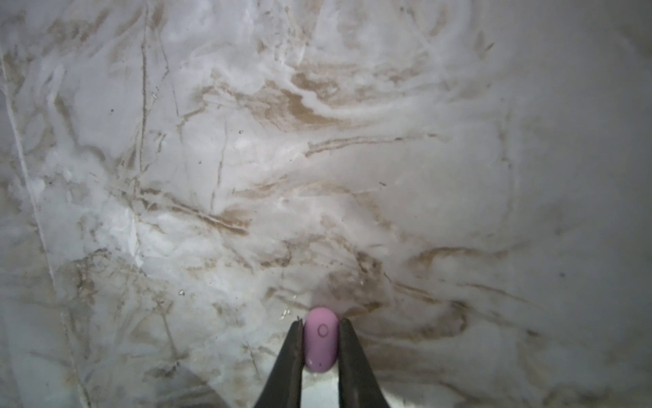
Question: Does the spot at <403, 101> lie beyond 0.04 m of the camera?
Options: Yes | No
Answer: Yes

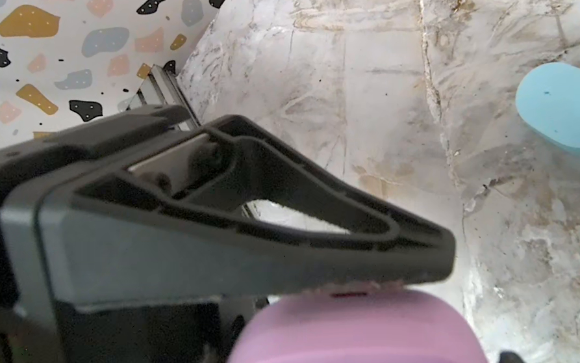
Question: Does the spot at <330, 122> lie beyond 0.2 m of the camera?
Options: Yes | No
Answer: Yes

